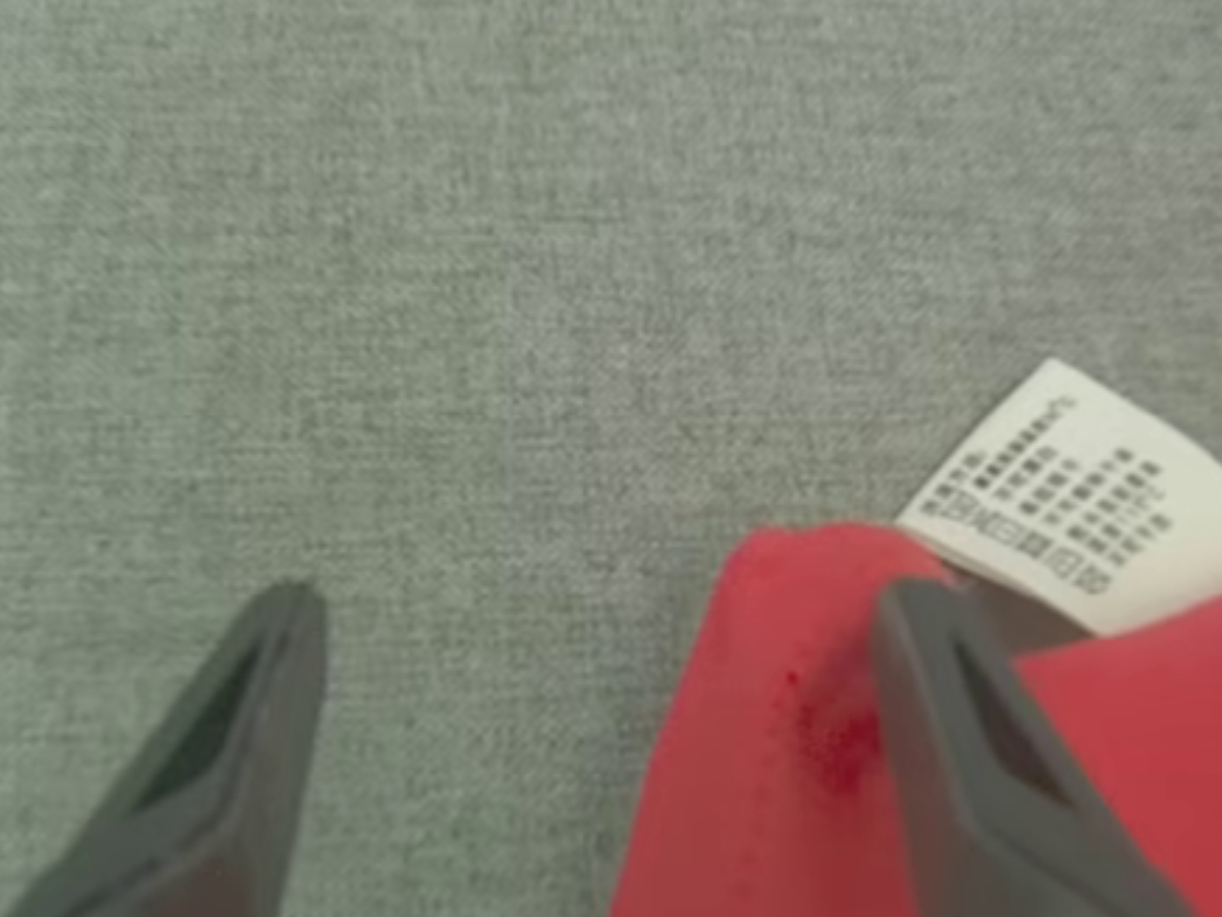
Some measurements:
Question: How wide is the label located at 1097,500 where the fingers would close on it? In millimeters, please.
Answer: 30 millimeters

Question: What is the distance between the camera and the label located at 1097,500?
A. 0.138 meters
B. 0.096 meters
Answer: A. 0.138 meters

